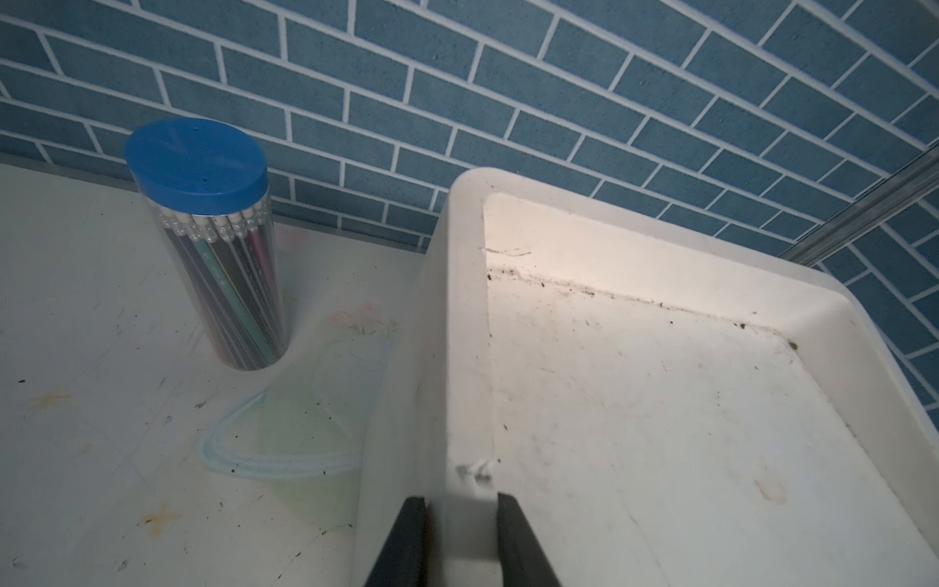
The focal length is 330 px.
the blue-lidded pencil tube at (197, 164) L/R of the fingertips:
Left.
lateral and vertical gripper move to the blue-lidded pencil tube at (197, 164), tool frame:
Left 15.1 cm / up 7.5 cm.
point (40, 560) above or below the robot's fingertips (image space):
Below.
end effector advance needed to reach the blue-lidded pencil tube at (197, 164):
14.5 cm.
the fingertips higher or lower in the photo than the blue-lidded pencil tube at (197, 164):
Lower.
